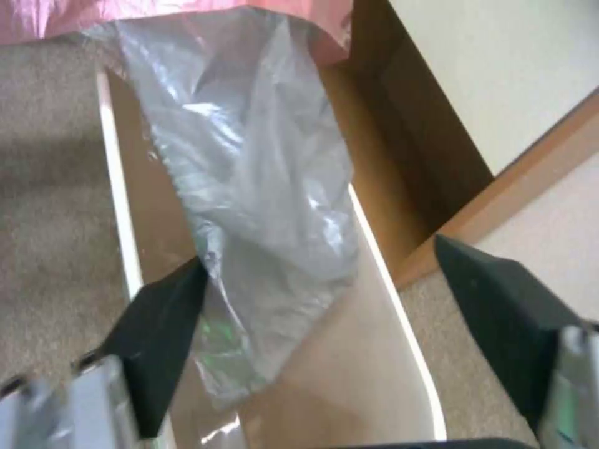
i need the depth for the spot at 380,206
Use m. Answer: Depth: 0.571 m.
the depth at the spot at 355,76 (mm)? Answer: Roughly 724 mm from the viewpoint.
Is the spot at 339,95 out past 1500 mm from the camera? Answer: no
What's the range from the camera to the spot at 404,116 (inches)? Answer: 29.4 in, roughly.
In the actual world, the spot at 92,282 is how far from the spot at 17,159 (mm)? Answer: approx 171 mm
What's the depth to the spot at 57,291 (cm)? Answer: 37.5 cm.
